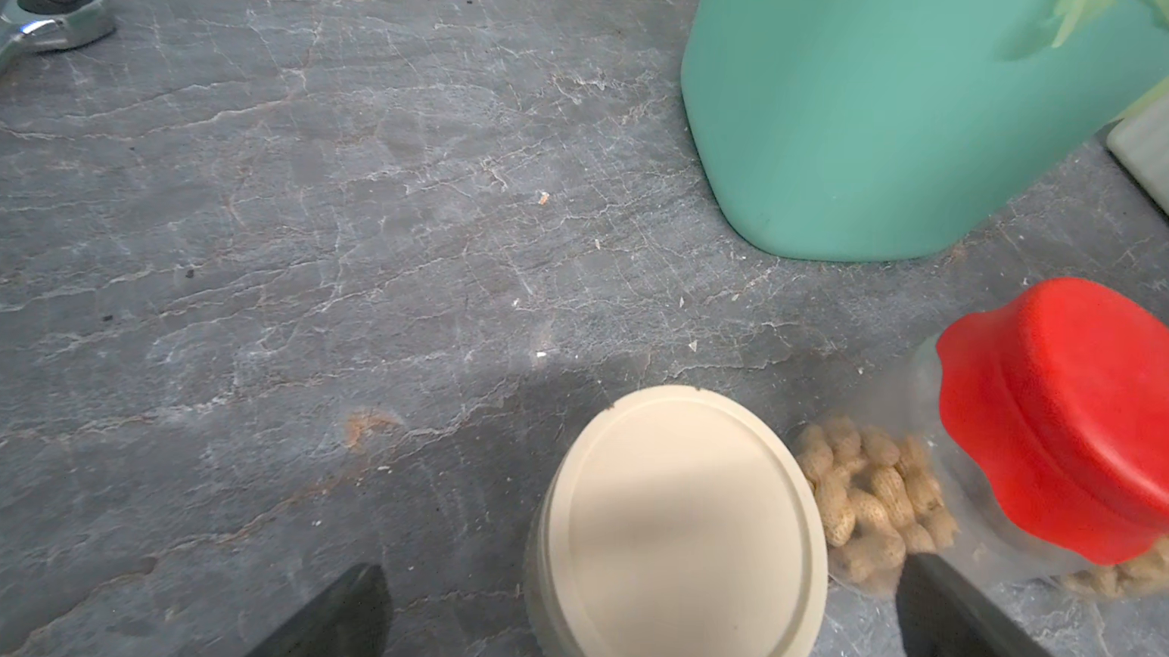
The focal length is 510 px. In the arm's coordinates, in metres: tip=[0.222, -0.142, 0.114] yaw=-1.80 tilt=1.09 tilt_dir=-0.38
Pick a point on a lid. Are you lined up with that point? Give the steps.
Lid: at (683, 531)
Spot straight below the gripper: (601, 612)
Error right in the image ~ 0.021 m
Error up in the image ~ 0.018 m
Image right, in the arm's axes = (cos(yaw), sin(yaw)) = (cos(-1.80), sin(-1.80)) = (-0.227, -0.974)
Image up, in the arm's axes = (-sin(yaw), cos(yaw)) = (0.974, -0.227)
Move = error right * image right + error up * image up = 0.021 * (-0.227, -0.974) + 0.018 * (0.974, -0.227) = (0.013, -0.025) m
New position = tip + move = (0.222, -0.142) + (0.013, -0.025) = (0.235, -0.167) m
Length of the move = sqrt(0.013**2 + (-0.025)**2) = 0.028 m
Lined up (within 0.02 m)? 0.028 >= 0.02, so no
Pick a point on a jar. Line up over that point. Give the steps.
Jar: at (1036, 452)
Spot straight below the gripper: (601, 612)
Error right in the image ~ 0.099 m
Error up in the image ~ 0.031 m
Image right, in the arm's axes = (cos(yaw), sin(yaw)) = (cos(-1.80), sin(-1.80)) = (-0.227, -0.974)
Image up, in the arm's axes = (-sin(yaw), cos(yaw)) = (0.974, -0.227)
Move = error right * image right + error up * image up = 0.099 * (-0.227, -0.974) + 0.031 * (0.974, -0.227) = (0.008, -0.103) m
New position = tip + move = (0.222, -0.142) + (0.008, -0.103) = (0.230, -0.245) m
Length of the move = sqrt(0.008**2 + (-0.103)**2) = 0.103 m
Already lined up (within 0.02 m)? 0.103 >= 0.02, so no
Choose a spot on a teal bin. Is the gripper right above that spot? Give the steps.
Teal bin: at (884, 100)
Spot straight below the gripper: (601, 612)
Error right in the image ~ 0.104 m
Error up in the image ~ 0.171 m
Image right, in the arm's axes = (cos(yaw), sin(yaw)) = (cos(-1.80), sin(-1.80)) = (-0.227, -0.974)
Image up, in the arm's axes = (-sin(yaw), cos(yaw)) = (0.974, -0.227)
Move = error right * image right + error up * image up = 0.104 * (-0.227, -0.974) + 0.171 * (0.974, -0.227) = (0.143, -0.140) m
New position = tip + move = (0.222, -0.142) + (0.143, -0.140) = (0.365, -0.282) m
Length of the move = sqrt(0.143**2 + (-0.140)**2) = 0.200 m
Lined up (within 0.02 m)? 0.200 >= 0.02, so no
